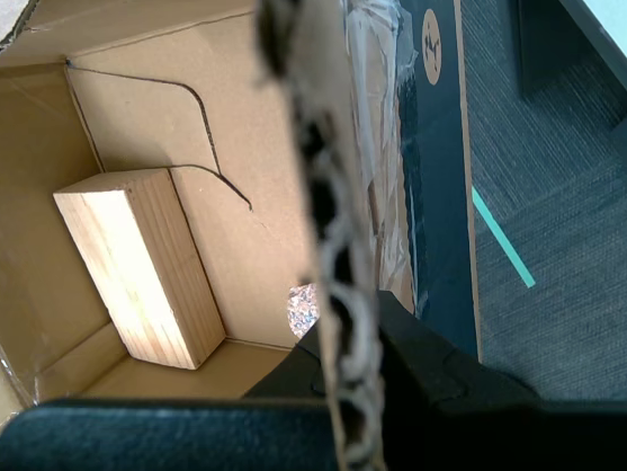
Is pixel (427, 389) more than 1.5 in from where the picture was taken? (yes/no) Yes
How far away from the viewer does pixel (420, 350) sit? 0.072 m, roughly.
